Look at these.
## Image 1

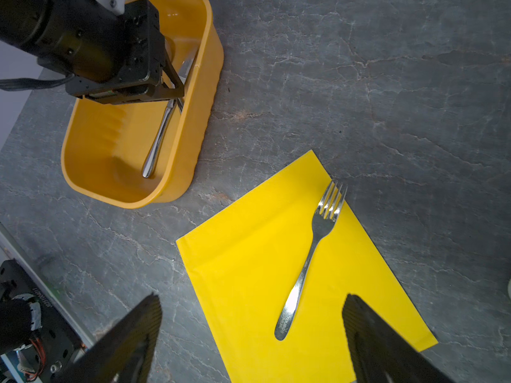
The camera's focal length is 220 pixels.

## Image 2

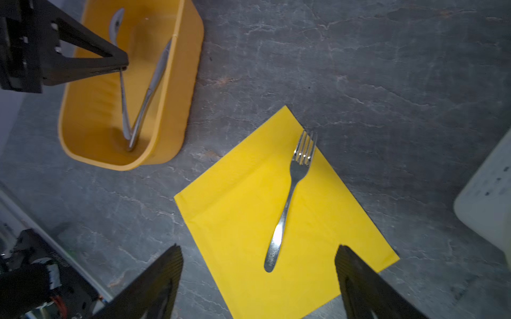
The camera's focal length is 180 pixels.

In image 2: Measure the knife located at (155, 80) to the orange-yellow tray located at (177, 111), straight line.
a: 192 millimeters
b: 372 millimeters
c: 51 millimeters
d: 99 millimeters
d
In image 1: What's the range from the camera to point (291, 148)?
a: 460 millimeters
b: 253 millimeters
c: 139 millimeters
b
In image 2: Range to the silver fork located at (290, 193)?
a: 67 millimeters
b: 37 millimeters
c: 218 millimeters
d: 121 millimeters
c
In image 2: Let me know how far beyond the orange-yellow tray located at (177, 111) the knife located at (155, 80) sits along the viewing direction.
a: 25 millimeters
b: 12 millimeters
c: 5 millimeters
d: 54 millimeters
d
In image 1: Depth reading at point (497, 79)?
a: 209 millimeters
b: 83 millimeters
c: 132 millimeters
a
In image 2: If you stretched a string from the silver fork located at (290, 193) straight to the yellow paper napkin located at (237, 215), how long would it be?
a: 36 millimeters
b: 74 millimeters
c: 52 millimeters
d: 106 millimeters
b
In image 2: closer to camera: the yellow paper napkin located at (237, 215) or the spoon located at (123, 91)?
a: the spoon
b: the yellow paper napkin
b
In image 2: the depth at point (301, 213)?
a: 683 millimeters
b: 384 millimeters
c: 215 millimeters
c
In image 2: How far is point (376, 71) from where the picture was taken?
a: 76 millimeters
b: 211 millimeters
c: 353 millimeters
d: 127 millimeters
b
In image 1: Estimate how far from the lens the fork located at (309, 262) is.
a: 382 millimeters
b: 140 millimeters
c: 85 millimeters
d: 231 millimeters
d
